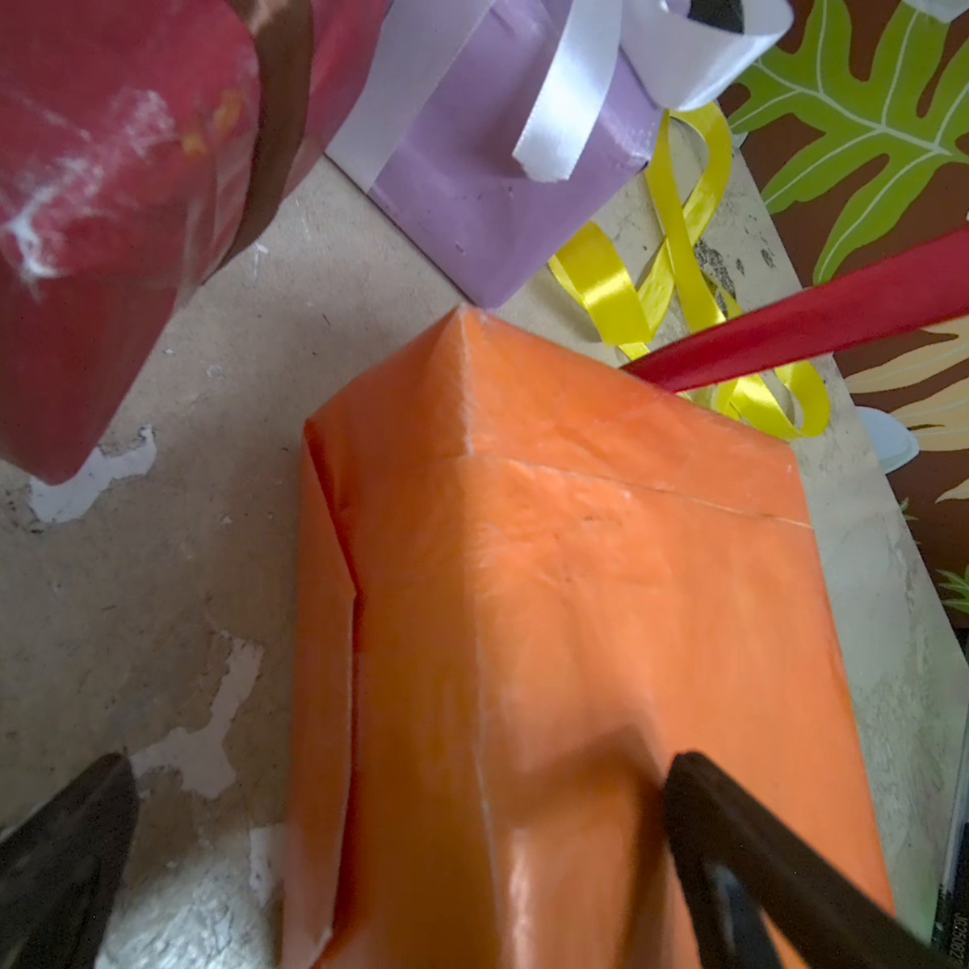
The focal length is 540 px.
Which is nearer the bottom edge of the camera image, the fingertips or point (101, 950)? point (101, 950)
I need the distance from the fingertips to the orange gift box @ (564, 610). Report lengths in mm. 40 millimetres
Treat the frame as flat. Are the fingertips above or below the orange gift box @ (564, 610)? below
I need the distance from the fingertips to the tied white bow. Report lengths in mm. 187 millimetres
